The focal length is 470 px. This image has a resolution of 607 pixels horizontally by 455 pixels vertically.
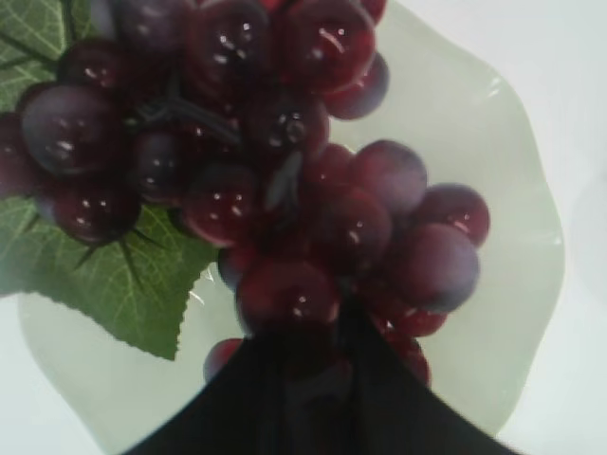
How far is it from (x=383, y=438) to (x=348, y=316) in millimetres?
43

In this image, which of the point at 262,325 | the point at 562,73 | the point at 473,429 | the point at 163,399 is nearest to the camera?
the point at 473,429

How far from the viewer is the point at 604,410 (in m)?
0.253

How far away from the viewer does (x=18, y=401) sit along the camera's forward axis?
24.0cm

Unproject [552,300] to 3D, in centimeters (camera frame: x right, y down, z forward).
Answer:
(13.4, 4.8, 25.4)

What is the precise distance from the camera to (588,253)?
0.256 m

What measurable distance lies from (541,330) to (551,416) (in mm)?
46

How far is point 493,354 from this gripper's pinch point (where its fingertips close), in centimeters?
17.0

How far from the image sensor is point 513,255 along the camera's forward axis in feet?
0.831

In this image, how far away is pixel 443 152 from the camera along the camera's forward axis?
242 millimetres

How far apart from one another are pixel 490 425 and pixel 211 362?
0.186 m

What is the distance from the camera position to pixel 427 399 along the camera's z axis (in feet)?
0.249

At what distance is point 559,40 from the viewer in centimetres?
25.9

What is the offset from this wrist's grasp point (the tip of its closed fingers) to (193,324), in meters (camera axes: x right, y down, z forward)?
(-0.056, 0.023, 0.105)

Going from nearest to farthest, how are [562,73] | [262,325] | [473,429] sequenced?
1. [473,429]
2. [262,325]
3. [562,73]

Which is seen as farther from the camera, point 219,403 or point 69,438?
point 69,438

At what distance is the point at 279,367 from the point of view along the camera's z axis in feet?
0.293

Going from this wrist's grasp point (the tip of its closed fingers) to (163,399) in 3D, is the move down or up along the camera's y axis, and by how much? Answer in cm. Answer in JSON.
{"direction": "down", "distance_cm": 6.3}

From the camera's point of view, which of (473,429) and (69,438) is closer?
(473,429)

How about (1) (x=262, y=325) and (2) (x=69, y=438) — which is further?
(2) (x=69, y=438)

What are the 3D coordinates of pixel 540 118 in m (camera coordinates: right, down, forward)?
(0.129, -0.051, 0.257)

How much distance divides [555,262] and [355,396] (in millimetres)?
214

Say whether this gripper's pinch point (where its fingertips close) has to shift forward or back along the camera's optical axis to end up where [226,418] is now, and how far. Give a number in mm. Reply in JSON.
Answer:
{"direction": "back", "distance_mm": 51}

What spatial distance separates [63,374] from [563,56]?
1.034 feet

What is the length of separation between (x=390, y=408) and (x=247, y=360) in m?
0.028

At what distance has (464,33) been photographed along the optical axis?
0.255m

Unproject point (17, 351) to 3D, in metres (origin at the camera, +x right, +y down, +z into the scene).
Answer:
(-0.147, 0.071, 0.241)
